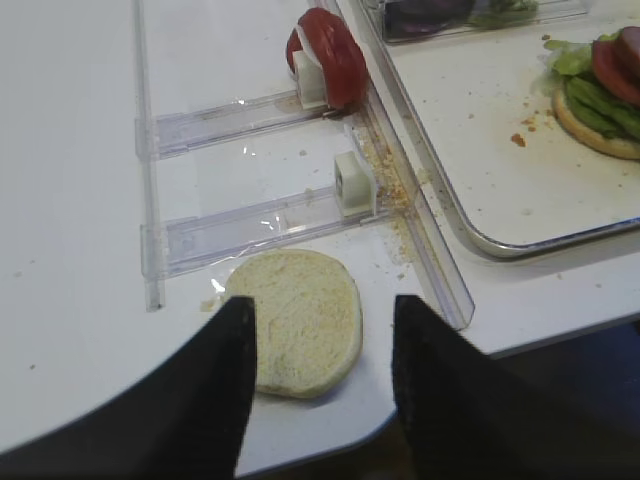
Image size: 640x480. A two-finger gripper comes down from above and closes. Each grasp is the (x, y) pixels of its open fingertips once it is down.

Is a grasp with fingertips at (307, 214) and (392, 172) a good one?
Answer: Yes

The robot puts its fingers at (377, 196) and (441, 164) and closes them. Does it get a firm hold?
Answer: No

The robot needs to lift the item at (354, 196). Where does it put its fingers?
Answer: [[324, 206], [385, 186]]

